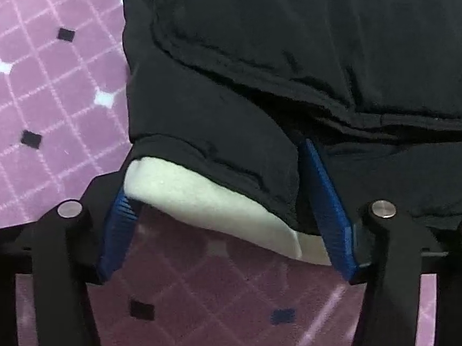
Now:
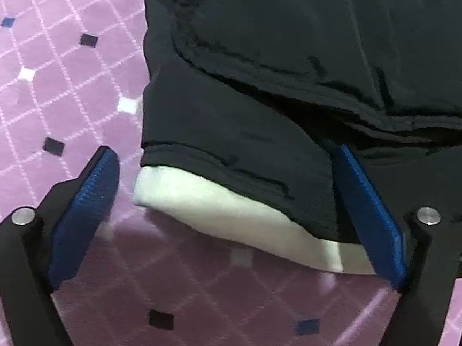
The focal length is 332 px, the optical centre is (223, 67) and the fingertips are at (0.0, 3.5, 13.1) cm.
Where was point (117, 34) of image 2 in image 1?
[94, 29]
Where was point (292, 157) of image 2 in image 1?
[266, 150]
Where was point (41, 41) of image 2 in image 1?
[19, 35]
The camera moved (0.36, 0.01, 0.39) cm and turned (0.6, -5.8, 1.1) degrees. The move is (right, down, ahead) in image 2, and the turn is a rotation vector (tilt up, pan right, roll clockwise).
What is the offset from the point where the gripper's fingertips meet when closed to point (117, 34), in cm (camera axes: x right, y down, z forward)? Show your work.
Same point in image 1: (94, 29)
Lens distortion: too large to triangulate
Depth by eye ≈ 14.3 cm
Right of the camera ≈ -4.7 cm
Down from the camera ≈ -1.5 cm
From the fingertips = (right, down, depth) − fingertips = (-4.7, -1.5, 14.3) − (0.0, 3.5, 13.1) = (-4.7, -5.0, 1.2) cm
Between the fingers? no
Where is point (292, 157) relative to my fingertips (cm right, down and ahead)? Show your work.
Same point in image 1: (266, 150)
Lens distortion: too large to triangulate
Depth by eye ≈ 10.3 cm
Right of the camera = (x − centre x) × depth ÷ focal length = (292 − 223) × 10.3 ÷ 332 = 2.1 cm
Down from the camera = (y − centre y) × depth ÷ focal length = (157 − 67) × 10.3 ÷ 332 = 2.8 cm
From the fingertips = (right, down, depth) − fingertips = (2.1, 2.8, 10.3) − (0.0, 3.5, 13.1) = (2.1, -0.7, -2.8) cm
Between the fingers? maybe
